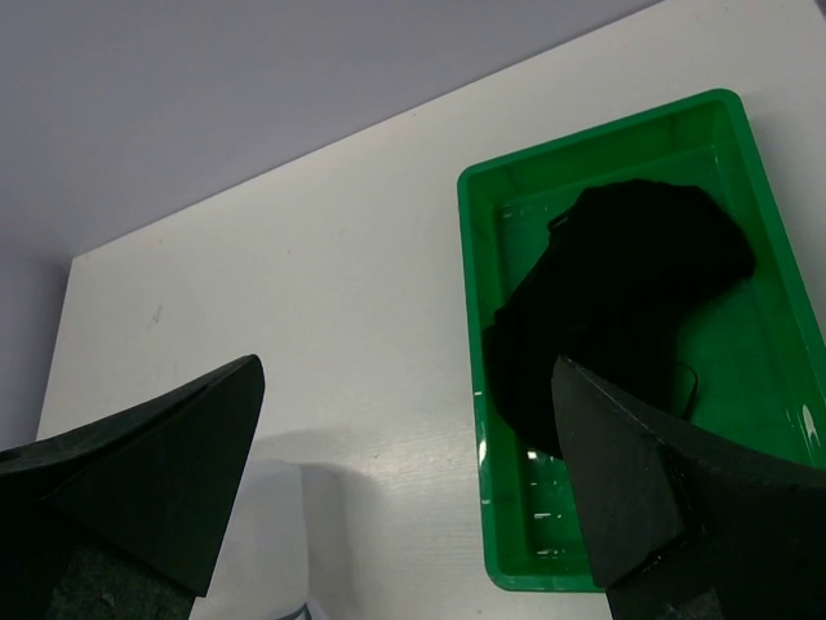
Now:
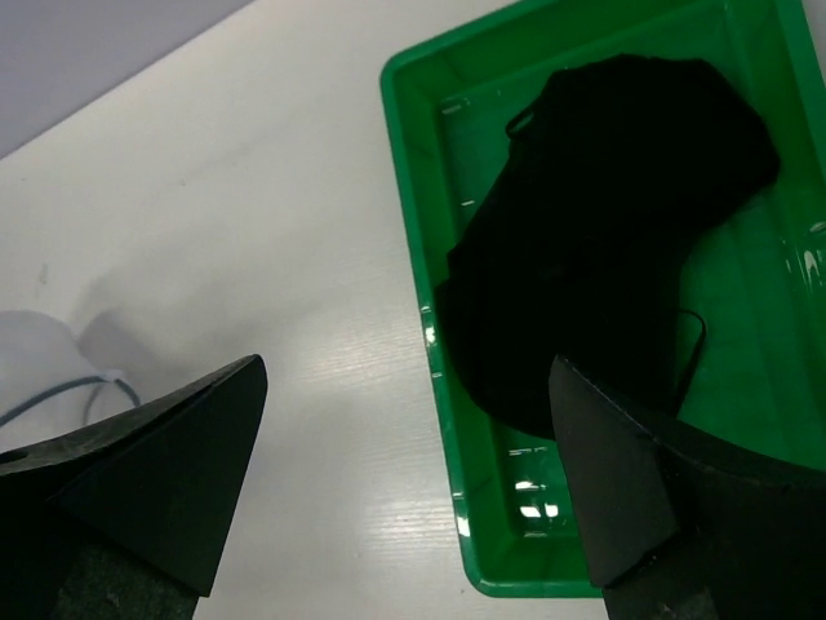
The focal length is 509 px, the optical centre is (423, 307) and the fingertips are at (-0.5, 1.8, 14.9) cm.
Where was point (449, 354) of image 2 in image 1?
[489, 383]
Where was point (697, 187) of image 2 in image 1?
[691, 273]
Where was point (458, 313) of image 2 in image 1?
[499, 351]
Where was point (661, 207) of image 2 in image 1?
[663, 284]
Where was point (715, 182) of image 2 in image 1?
[705, 270]
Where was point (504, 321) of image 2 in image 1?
[535, 363]
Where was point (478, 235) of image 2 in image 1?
[520, 298]
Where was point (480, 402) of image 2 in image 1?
[510, 422]
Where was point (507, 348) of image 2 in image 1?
[536, 383]
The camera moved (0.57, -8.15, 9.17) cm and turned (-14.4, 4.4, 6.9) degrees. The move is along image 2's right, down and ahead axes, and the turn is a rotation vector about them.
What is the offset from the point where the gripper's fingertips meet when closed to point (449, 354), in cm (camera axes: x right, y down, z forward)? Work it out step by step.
Match in image 1: (489, 383)
Lens distortion: small
Corrected for the turn = (489, 383) rotated by (14.4, -4.4, -6.9) degrees = (450, 248)
Shift in y = 248 − 354 = -106 px
Pixels from centre = 248 − 307 = -59 px
Depth = (focal length × move down − pixels from centre × move ahead) / shift = (509 × (-8.15) − (-59) × 9.17) / (-106) = (-4148.35 − (-541.03)) / (-106) = -3607.32 / (-106) = 34.0 cm
Right of the camera = (x − centre x) × depth / focal length = (449 − 423) × 34.0 / 509 = 1.7 cm
Down from the camera = (y − centre y) × depth / focal length = (354 − 307) × 34.0 / 509 = 3.1 cm
From the fingertips = (right, down, depth) − fingertips = (1.7, 3.1, 34.0) − (-0.5, 1.8, 14.9) = (2.2, 1.3, 19.1) cm
Between the fingers? no
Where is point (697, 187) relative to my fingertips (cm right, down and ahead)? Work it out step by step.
Match in image 1: (691, 273)
Lens distortion: small
Corrected for the turn = (691, 273) rotated by (14.4, -4.4, -6.9) degrees = (643, 112)
Shift in y = 112 − 187 = -75 px
Pixels from centre = 112 − 307 = -195 px
Depth = (focal length × move down − pixels from centre × move ahead) / shift = (509 × (-8.15) − (-195) × 9.17) / (-75) = (-4148.35 − (-1788.15)) / (-75) = -2360.2 / (-75) = 31.5 cm
Right of the camera ≈ 17.1 cm
Down from the camera ≈ -7.5 cm
From the fingertips = (right, down, depth) − fingertips = (17.1, -7.5, 31.5) − (-0.5, 1.8, 14.9) = (17.6, -9.3, 16.6) cm
Between the fingers? no
